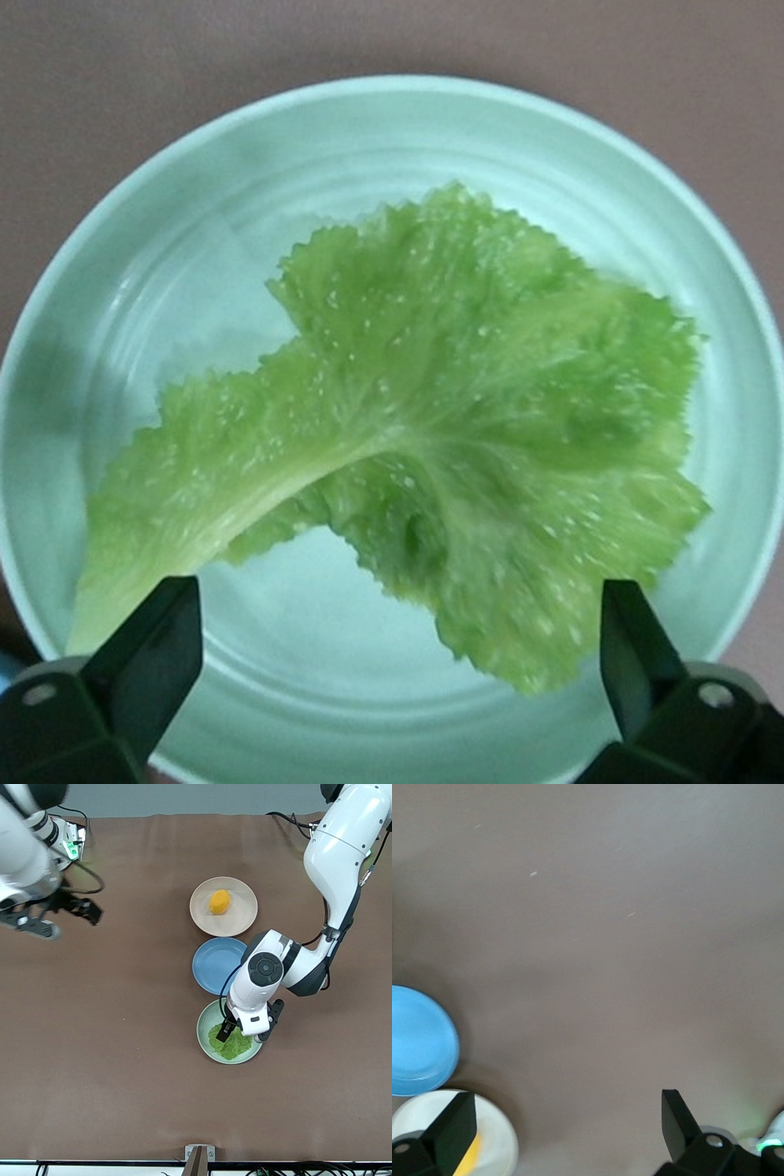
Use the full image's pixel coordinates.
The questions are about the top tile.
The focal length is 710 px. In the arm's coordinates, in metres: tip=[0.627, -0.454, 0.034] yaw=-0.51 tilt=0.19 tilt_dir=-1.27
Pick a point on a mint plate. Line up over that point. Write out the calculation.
Mint plate: at (187, 274)
Spot straight below the gripper: (392, 561)
Gap right in the image ≈ -0.047 m
Gap up in the image ≈ 0.079 m
Image right, in the arm's axes = (cos(yaw), sin(yaw)) = (cos(-0.51), sin(-0.51)) = (0.873, -0.488)
Image up, in the arm's axes = (-sin(yaw), cos(yaw)) = (0.488, 0.873)
Move = gap right × image right + gap up × image up = -0.047 × (0.873, -0.488) + 0.079 × (0.488, 0.873) = (-0.002, 0.092) m
New position = tip + move = (0.627, -0.454) + (-0.002, 0.092) = (0.625, -0.362) m
Length of the move = √((-0.002)² + 0.092²) = 0.092 m
Lined up before moving (within 0.02 m)? 0.092 ≥ 0.02, so no
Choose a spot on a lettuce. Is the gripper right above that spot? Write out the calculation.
Lettuce: at (440, 422)
Spot straight below the gripper: (392, 561)
Gap right in the image ≈ 0.013 m
Gap up in the image ≈ 0.042 m
Image right, in the arm's axes = (cos(yaw), sin(yaw)) = (cos(-0.51), sin(-0.51)) = (0.873, -0.488)
Image up, in the arm's axes = (-sin(yaw), cos(yaw)) = (0.488, 0.873)
Move = gap right × image right + gap up × image up = 0.013 × (0.873, -0.488) + 0.042 × (0.488, 0.873) = (0.032, 0.030) m
New position = tip + move = (0.627, -0.454) + (0.032, 0.030) = (0.659, -0.424) m
Length of the move = √(0.032² + 0.030²) = 0.044 m
Lined up (within 0.02 m)? 0.044 ≥ 0.02, so no
